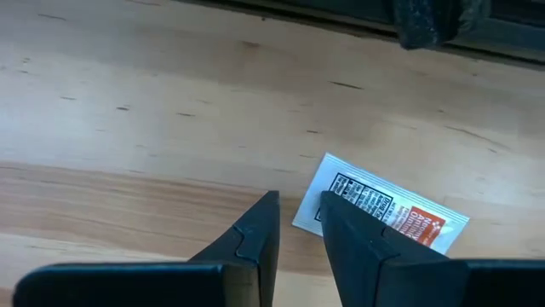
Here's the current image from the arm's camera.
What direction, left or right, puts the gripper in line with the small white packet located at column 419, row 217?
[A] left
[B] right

[B] right

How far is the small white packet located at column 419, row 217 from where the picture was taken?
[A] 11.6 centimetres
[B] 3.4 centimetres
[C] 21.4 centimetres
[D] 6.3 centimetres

[A] 11.6 centimetres

